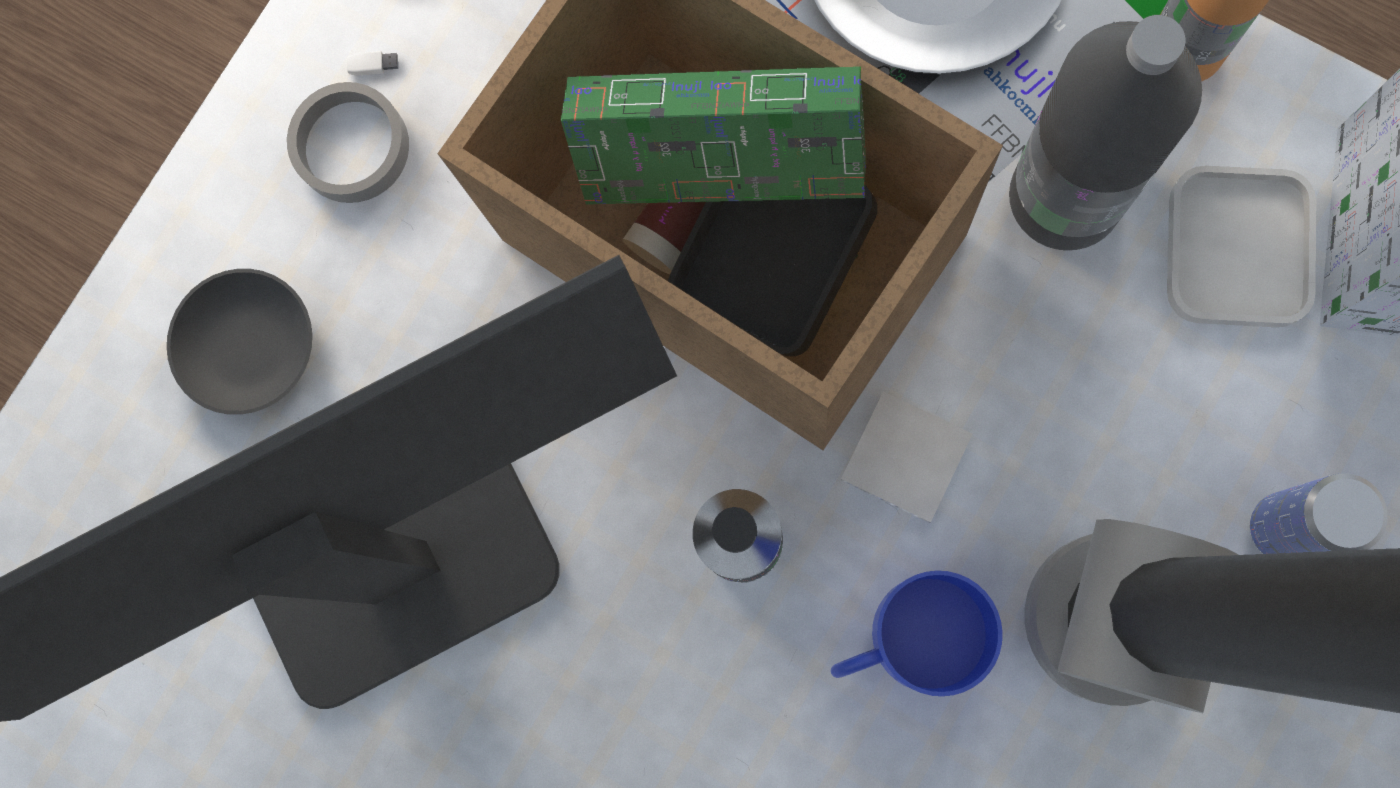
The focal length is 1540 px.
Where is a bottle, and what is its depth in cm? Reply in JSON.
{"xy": [1105, 131], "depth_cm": 94.1}
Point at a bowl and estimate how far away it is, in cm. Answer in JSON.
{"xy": [239, 341], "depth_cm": 120.8}
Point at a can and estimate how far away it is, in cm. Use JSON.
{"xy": [1320, 517], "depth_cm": 100.5}
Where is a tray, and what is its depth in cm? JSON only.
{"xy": [774, 263], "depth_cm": 114.2}
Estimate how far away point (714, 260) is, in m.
1.154
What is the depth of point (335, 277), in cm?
121.5
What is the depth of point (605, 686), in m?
1.151
